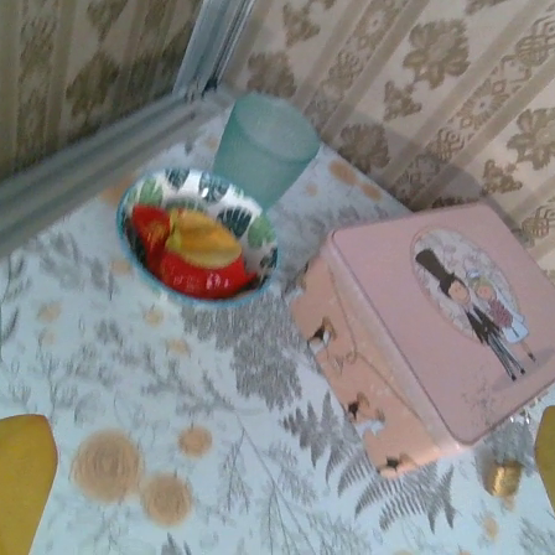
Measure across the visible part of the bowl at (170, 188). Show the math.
True size ≈ 11.9 cm
Edge pixels: (123, 195), (269, 279)
Size in pixels = √((269 − 123)² + (279 − 195)²) = 168 px
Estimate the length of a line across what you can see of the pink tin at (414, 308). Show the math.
True size ≈ 17.3 cm
Edge pixels: (354, 227), (499, 421)
Size in pixels = √((499 − 354)² + (421 − 227)²) = 242 px
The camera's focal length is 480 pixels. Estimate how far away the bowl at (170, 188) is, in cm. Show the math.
Distance = focal length × true size / size in pixels = 480 × 11.9 / 168 = 34.0 cm
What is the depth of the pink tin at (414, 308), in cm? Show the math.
Distance = focal length × true size / size in pixels = 480 × 17.3 / 242 = 34.3 cm
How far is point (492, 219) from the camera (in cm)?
48.9
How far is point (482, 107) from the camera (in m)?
0.503
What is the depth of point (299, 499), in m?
0.324
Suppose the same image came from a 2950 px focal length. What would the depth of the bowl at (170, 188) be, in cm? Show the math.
Distance = focal length × true size / size in pixels = 2950 × 11.9 / 168 = 209.0 cm
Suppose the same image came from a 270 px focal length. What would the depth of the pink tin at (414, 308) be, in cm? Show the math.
Distance = focal length × true size / size in pixels = 270 × 17.3 / 242 = 19.3 cm
